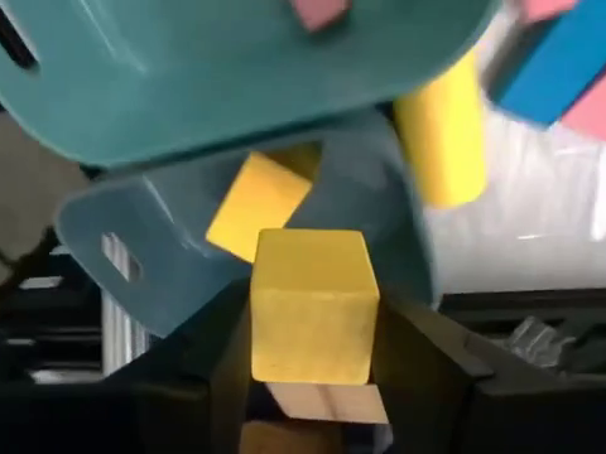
Q: What is the depth value of the yellow block near x=312, y=307? (in centimeters) Number only.
A: 9.3
Q: Note to self: check how much farther point x=138, y=225 is from the camera than point x=112, y=33. (in centimeters) Number only.
A: 4.1
Q: How far off is point x=429, y=27 from whoever took this picture? (in centimeters) Number only.
A: 11.7
Q: distance point x=429, y=27 and the yellow block near x=312, y=307
(in centimeters) Number only.
A: 8.4
Q: What's the as-the-crow-flies distance from point x=518, y=38 to point x=380, y=370? (in centimeters) Number only.
A: 13.1
Q: how far away is point x=138, y=225 from point x=434, y=217
(in centimeters) Number only.
A: 15.3
Q: In terms of distance from the camera, by what margin does point x=559, y=283 exceed point x=518, y=38? (in centimeters) Number only.
A: 7.4
